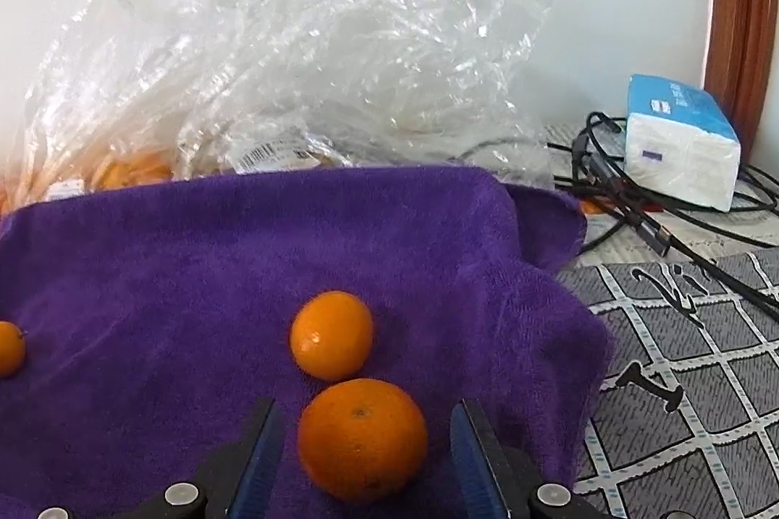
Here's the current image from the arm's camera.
[request] A robot must accept the correct claim about distance to the camera. Which does it accept: the big orange at pixel (364,431) is nearer or the tissue pack is nearer?
[reply] The big orange is nearer.
[request] If the big orange at pixel (364,431) and the tissue pack swapped places, would the big orange at pixel (364,431) look smaller to the camera afterward?
[reply] Yes.
[request] If you number the objects in this photo along a horizontal line so that the tissue pack gets a larger number than the big orange at pixel (364,431), do you start counting from the left or right?
[reply] Left.
[request] If this photo were flipped top to bottom, would the tissue pack appear to the left or right of the big orange at pixel (364,431)?
[reply] Right.
